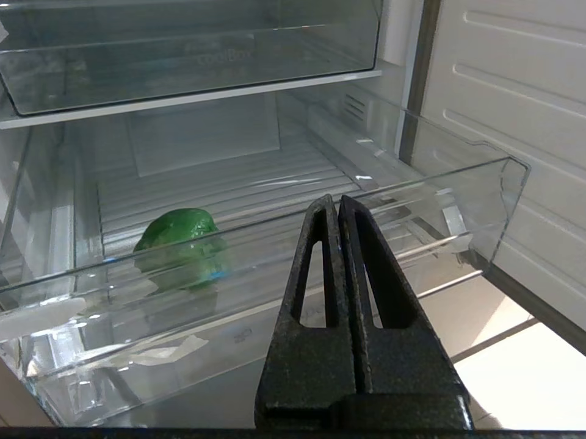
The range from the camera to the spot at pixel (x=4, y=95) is 14 in.
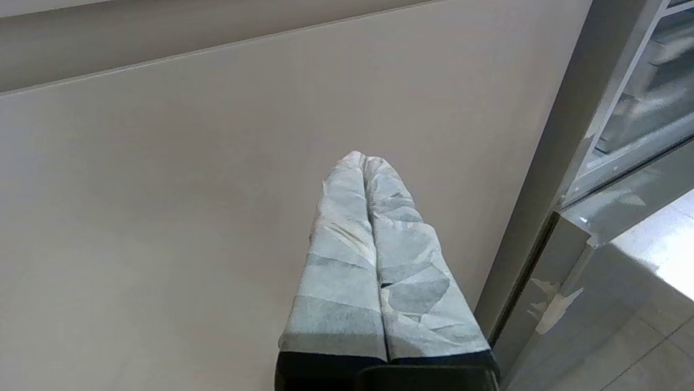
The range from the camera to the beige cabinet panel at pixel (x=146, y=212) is 10 in.
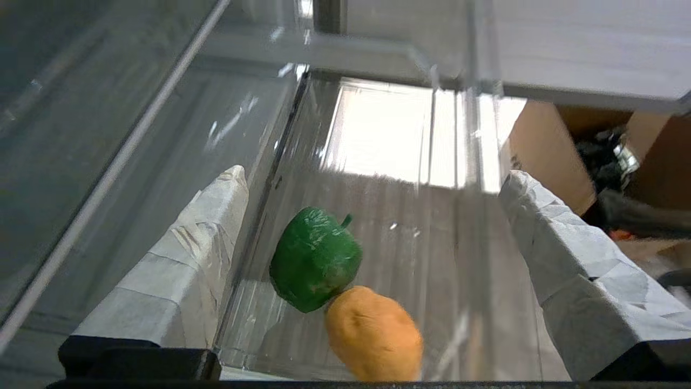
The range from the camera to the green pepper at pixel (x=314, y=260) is 13 in.
